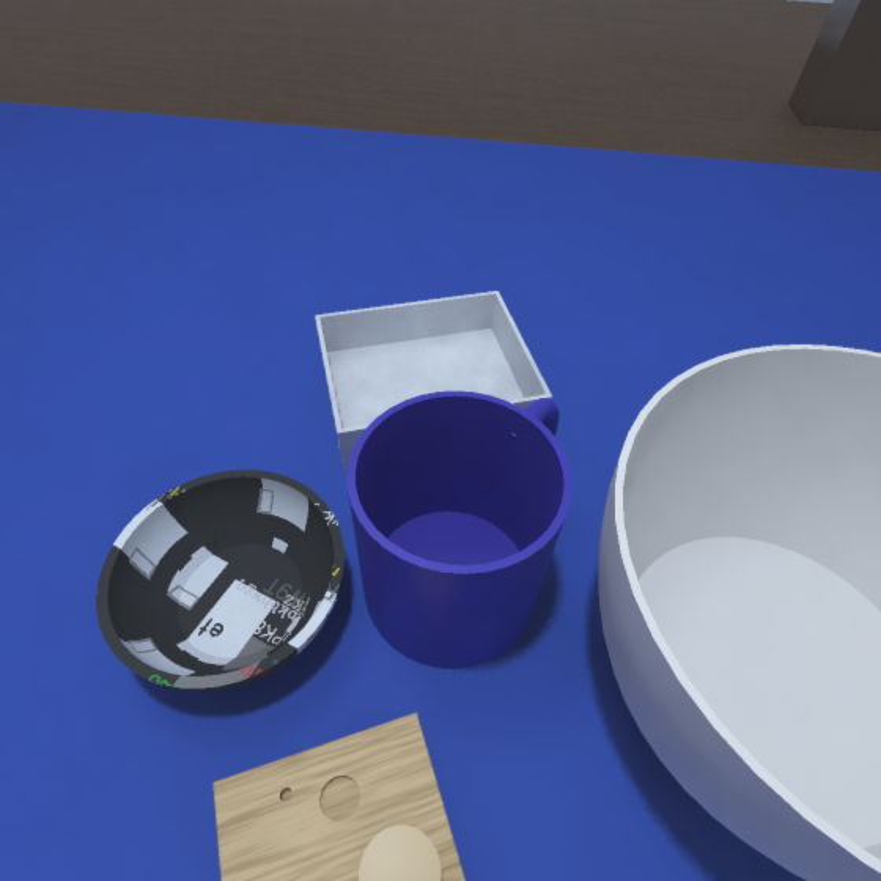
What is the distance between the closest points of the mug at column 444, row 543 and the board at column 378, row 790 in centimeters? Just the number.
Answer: 2.4
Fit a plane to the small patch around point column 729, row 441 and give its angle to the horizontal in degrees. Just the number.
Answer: 75
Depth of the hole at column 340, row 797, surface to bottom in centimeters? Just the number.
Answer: 0.4
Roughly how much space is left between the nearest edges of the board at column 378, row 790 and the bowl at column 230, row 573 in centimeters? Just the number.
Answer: 2.9
